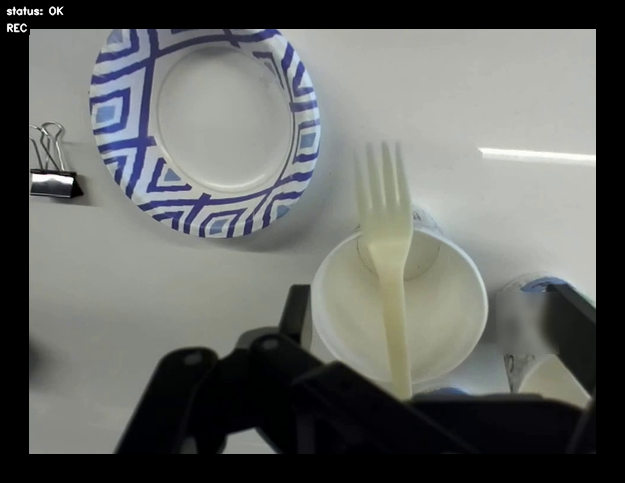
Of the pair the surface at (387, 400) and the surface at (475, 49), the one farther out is the surface at (475, 49).
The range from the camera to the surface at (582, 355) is 5.0 in.
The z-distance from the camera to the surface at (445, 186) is 11.8 in.
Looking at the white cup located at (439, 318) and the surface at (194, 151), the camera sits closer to the white cup located at (439, 318).
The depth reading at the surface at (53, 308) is 15.7 in.
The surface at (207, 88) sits 12.1 in from the camera.
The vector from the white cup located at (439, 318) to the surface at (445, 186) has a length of 3.9 in.
